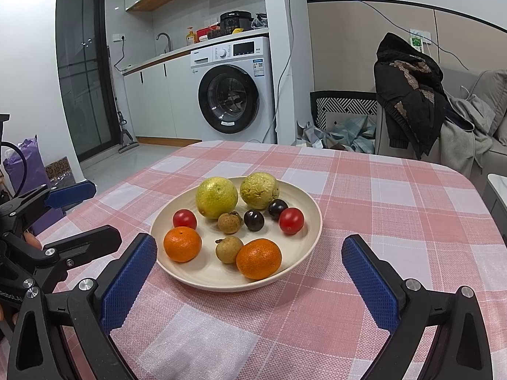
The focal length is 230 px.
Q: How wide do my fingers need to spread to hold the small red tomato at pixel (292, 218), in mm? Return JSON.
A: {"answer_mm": 29}
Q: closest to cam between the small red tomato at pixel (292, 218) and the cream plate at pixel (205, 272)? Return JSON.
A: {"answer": "cream plate"}
